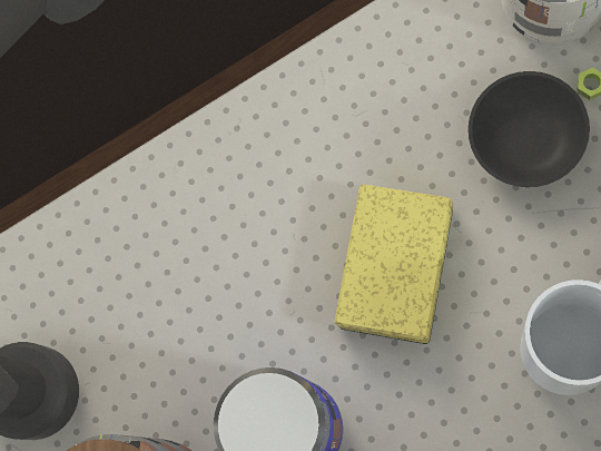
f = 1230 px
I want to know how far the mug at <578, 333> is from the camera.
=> 87.8 cm
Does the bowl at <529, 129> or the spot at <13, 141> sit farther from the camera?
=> the spot at <13, 141>
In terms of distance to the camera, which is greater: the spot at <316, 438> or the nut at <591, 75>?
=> the nut at <591, 75>
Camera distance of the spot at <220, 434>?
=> 79.4 cm
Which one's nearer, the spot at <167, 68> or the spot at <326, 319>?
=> the spot at <326, 319>
